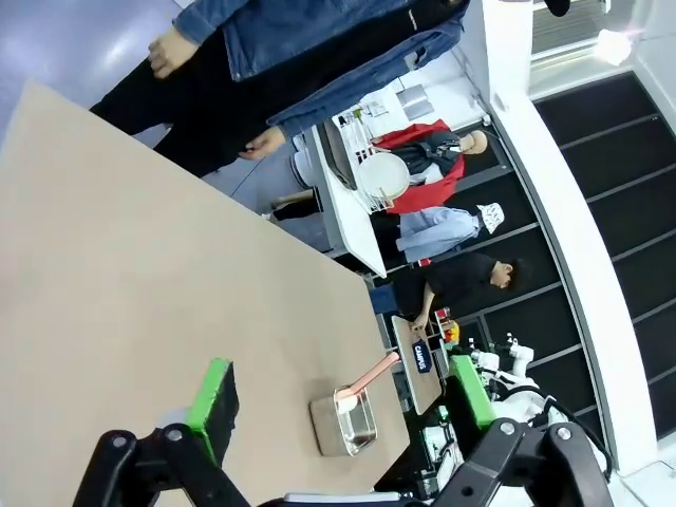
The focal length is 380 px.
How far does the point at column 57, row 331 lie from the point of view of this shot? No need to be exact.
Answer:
10 in
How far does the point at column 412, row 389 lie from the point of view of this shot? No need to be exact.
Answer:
79 in
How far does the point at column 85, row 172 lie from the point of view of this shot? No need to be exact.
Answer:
14 in
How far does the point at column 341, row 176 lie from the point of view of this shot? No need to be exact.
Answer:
63 in
